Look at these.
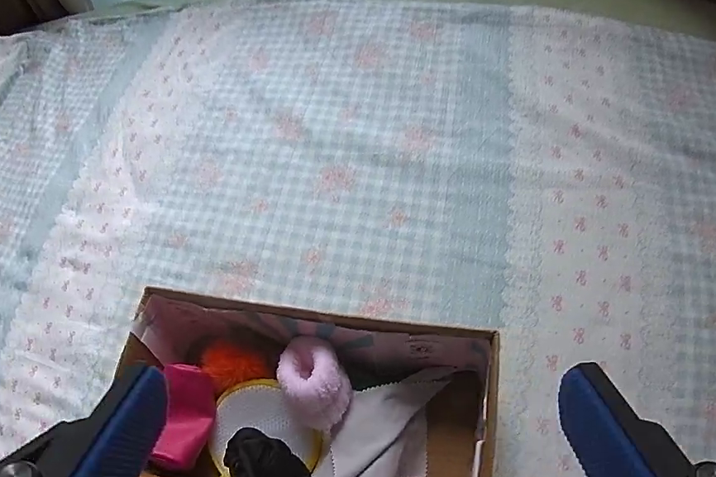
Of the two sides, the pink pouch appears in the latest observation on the left.
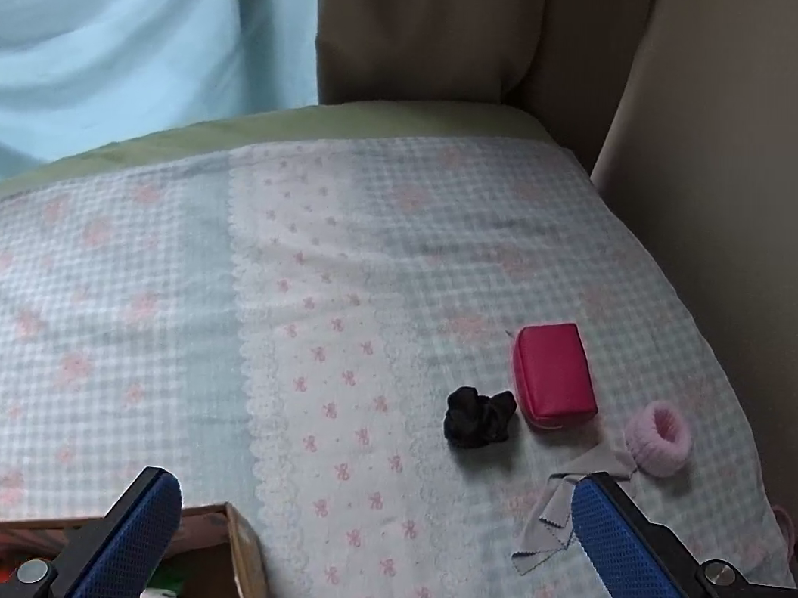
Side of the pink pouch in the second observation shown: right.
